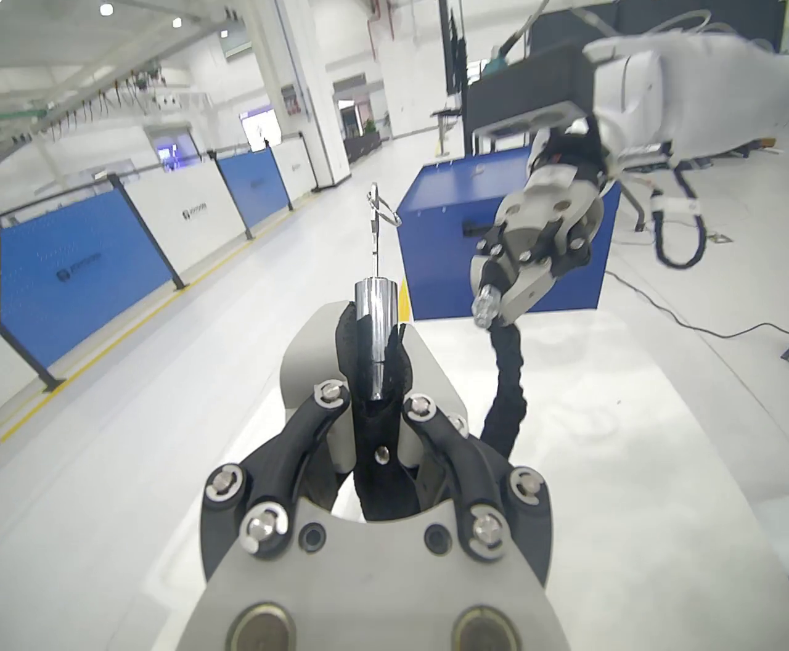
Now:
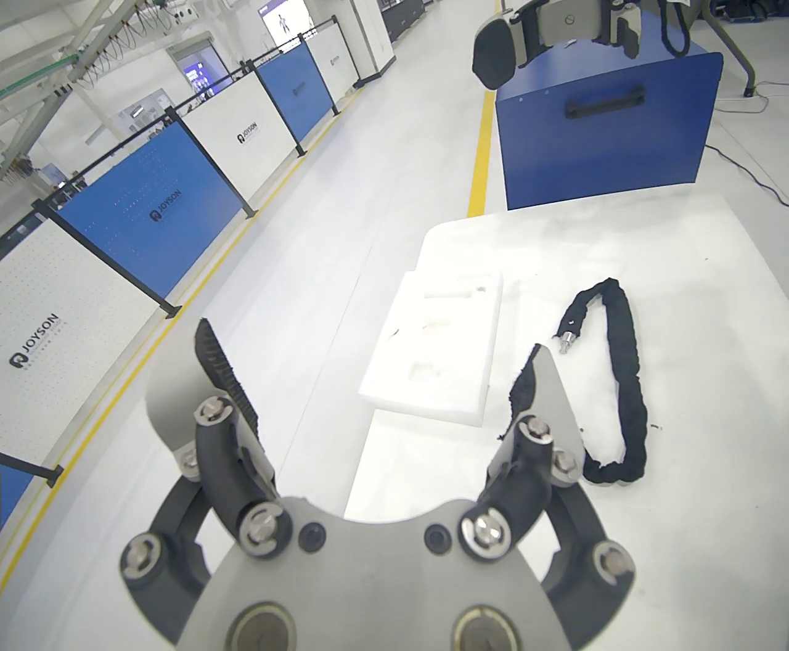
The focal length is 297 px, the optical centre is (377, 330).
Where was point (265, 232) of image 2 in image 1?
[192, 305]
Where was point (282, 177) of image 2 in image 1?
[225, 256]
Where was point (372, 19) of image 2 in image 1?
[333, 141]
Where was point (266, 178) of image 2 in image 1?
[207, 255]
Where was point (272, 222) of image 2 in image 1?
[202, 297]
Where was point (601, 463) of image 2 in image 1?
out of view
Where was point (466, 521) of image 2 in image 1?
on the gripper
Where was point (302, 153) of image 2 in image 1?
[250, 238]
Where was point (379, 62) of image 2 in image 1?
[336, 176]
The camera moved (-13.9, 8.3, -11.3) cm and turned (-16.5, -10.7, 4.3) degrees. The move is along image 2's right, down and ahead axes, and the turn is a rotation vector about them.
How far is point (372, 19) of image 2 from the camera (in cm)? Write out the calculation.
Same point in image 1: (333, 141)
Lens distortion: too large to triangulate
Depth ≈ 469.4 cm
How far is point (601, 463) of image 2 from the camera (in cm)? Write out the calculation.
Same point in image 1: out of view, so can't triangulate
Depth ≈ 34.2 cm
